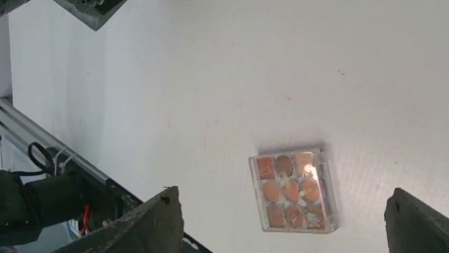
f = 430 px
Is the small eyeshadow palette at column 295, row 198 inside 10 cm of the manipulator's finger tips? no
